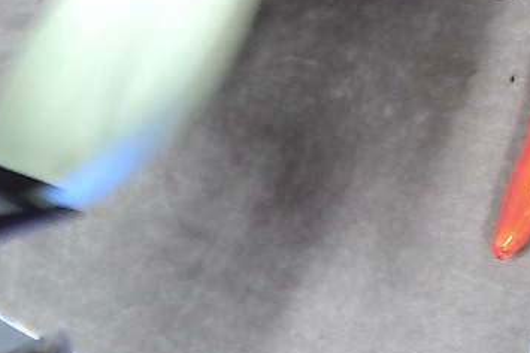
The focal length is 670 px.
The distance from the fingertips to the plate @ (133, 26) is 27.1 centimetres.
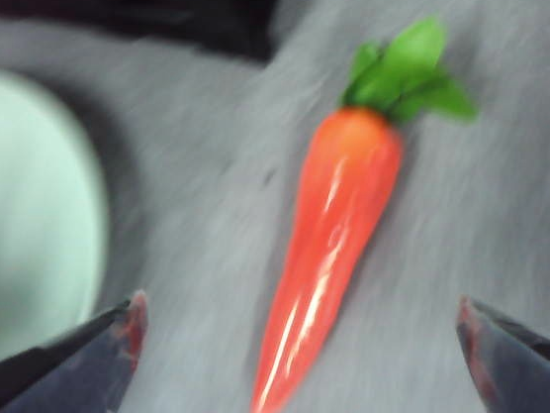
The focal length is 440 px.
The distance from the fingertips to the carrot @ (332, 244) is 6.6 centimetres.
